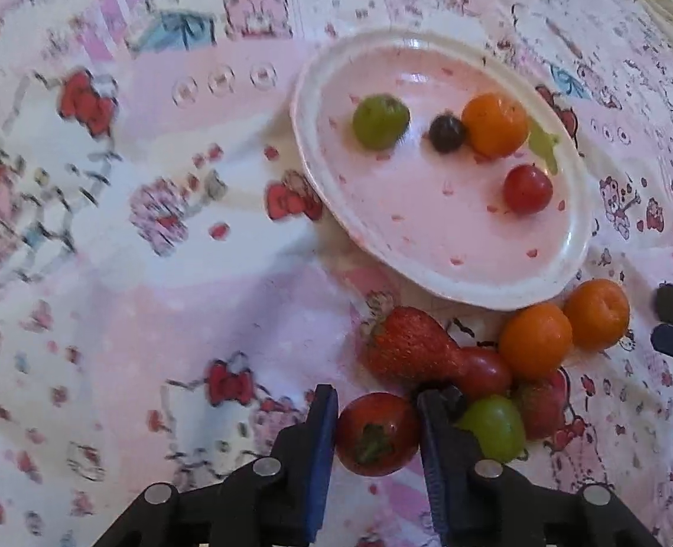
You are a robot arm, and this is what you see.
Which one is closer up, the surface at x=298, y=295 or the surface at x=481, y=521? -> That would be the surface at x=481, y=521.
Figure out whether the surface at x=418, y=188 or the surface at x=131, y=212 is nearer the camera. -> Should be the surface at x=131, y=212.
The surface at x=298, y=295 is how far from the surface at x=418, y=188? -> Straight line: 9.5 cm.
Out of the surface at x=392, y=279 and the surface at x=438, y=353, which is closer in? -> The surface at x=438, y=353, it seems.
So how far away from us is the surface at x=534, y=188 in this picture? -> The surface at x=534, y=188 sits about 19.2 cm away.
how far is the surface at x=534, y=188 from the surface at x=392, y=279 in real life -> 10.8 cm
